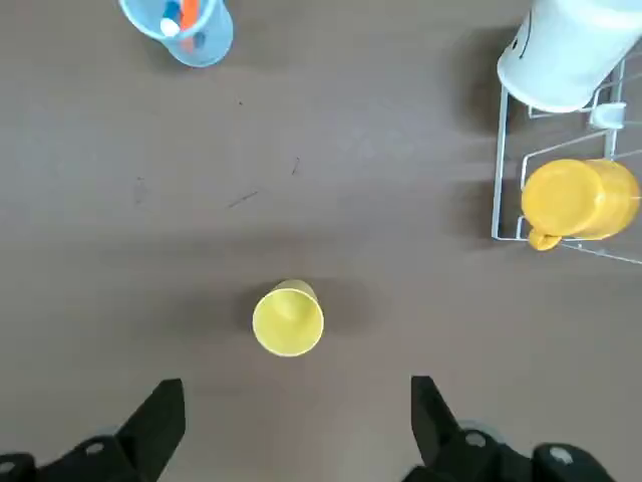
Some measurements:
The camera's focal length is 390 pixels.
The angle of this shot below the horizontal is 81 degrees.
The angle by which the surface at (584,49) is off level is 55 degrees.
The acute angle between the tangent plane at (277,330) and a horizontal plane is 33 degrees.
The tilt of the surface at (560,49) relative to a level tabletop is 61 degrees.
